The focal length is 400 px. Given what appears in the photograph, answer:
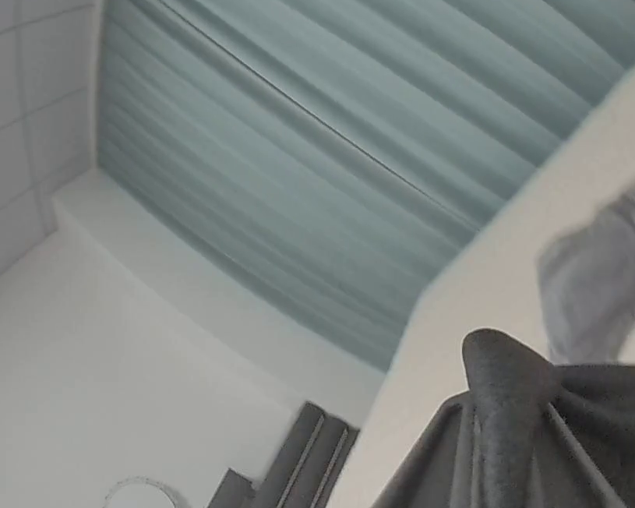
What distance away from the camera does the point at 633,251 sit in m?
0.375

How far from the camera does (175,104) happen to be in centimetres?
236.4

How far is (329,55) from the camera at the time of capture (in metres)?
1.654

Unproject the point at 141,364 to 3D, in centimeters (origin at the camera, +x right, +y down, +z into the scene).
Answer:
(-127.5, 77.7, 297.8)

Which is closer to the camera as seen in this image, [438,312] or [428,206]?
[438,312]

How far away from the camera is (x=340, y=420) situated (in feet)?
9.254

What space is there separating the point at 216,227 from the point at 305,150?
1087 mm

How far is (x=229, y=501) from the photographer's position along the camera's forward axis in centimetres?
234.7

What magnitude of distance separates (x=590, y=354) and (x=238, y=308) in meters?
2.828

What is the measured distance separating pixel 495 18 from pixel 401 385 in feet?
4.330

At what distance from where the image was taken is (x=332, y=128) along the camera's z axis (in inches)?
73.83

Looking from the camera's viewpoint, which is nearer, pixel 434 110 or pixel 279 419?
pixel 434 110

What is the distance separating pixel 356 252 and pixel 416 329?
0.852m

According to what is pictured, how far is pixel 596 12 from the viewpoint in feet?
3.198

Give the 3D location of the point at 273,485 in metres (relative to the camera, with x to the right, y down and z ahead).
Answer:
(-0.350, 1.415, 2.485)

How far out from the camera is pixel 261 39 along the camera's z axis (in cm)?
178.7

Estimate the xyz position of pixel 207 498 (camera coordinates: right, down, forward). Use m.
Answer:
(-0.813, 1.574, 2.623)

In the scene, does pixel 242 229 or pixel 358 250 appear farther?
pixel 242 229

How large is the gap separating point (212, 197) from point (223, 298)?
0.759 meters

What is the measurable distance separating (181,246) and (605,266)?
122.16 inches

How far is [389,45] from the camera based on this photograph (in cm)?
147.9

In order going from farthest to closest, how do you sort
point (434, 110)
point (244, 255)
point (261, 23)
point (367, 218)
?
point (244, 255) > point (367, 218) > point (261, 23) > point (434, 110)

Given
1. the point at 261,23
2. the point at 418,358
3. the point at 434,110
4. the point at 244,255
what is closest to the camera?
the point at 418,358
